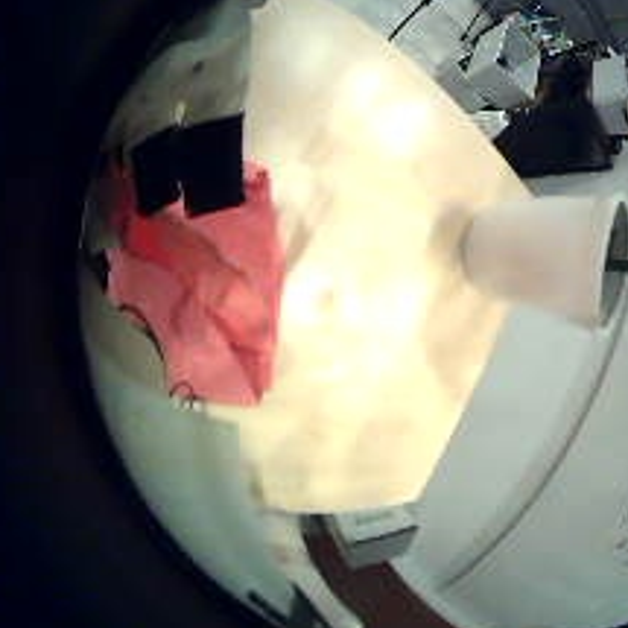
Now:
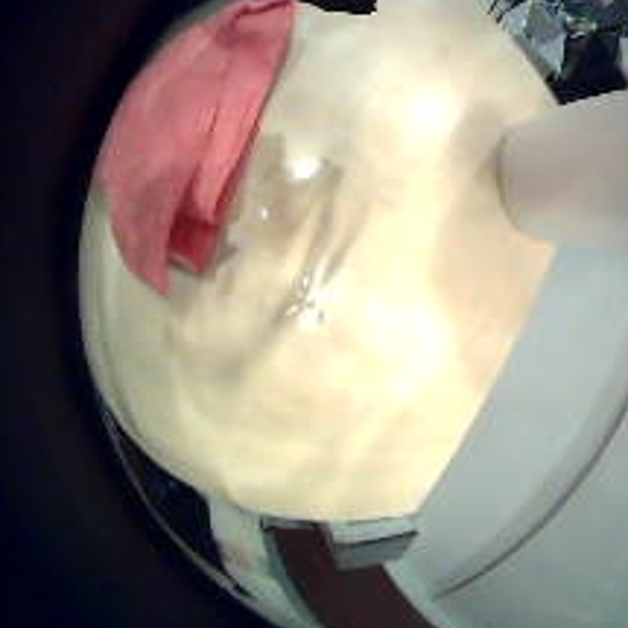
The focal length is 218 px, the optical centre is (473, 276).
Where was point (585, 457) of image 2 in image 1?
[555, 454]
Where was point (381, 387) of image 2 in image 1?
[387, 411]
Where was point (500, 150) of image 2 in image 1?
[465, 235]
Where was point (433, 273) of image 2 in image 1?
[418, 337]
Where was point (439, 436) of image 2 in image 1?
[428, 441]
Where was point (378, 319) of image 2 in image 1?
[384, 371]
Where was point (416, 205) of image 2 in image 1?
[404, 297]
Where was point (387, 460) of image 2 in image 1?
[392, 460]
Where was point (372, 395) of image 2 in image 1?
[382, 417]
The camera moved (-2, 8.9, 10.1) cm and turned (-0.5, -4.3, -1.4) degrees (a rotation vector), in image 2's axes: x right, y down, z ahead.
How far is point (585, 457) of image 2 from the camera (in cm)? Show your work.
In image 1: (555, 454)
Lens distortion: too large to triangulate
Estimated depth ≈ 49.1 cm
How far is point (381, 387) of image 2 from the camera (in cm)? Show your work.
In image 1: (387, 411)
Lens distortion: too large to triangulate
Estimated depth ≈ 20.5 cm
